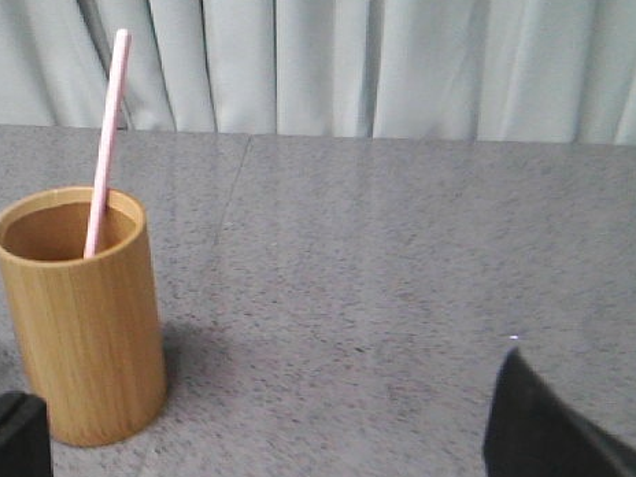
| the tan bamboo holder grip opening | 0.078 m |
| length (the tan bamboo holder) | 0.150 m |
